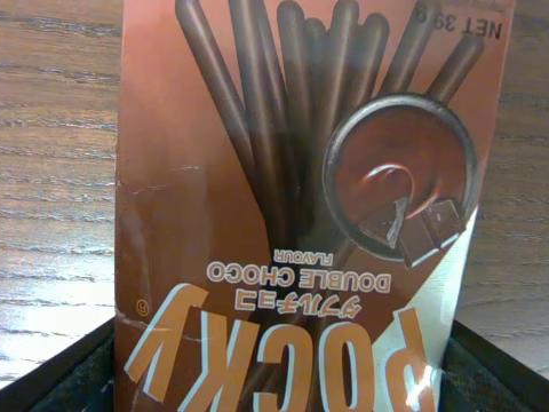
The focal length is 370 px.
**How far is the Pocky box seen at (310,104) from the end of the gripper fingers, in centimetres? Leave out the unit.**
6.0

